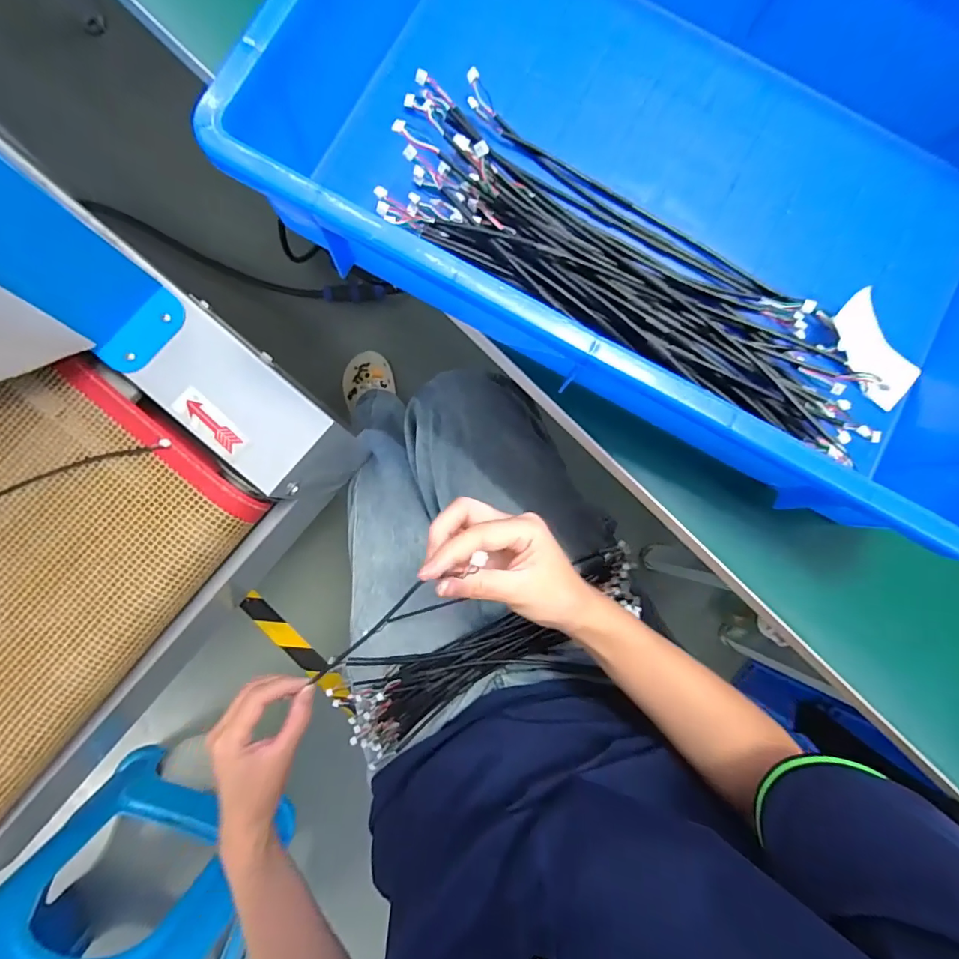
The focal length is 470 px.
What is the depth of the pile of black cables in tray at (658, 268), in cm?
28.8
